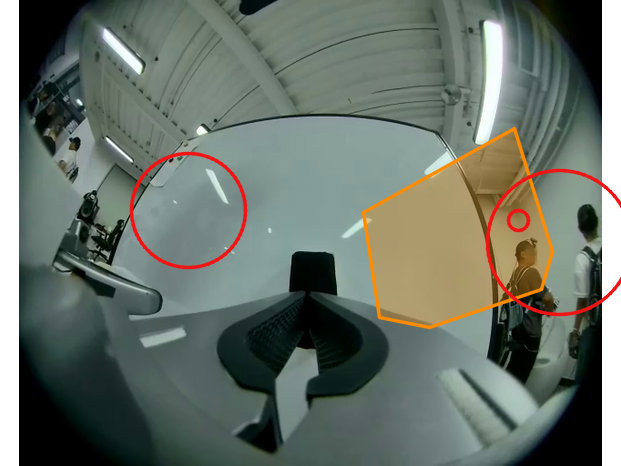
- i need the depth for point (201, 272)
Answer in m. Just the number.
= 0.191
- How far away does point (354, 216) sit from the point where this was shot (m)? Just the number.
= 0.201
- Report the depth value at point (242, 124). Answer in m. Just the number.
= 0.390
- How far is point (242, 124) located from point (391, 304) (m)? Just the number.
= 0.634
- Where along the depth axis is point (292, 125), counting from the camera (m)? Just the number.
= 0.334
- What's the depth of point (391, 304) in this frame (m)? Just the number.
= 0.148
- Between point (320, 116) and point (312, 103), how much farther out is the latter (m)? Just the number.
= 0.783
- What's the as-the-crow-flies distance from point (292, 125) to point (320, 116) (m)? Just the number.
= 0.090
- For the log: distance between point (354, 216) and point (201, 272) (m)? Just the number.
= 0.266
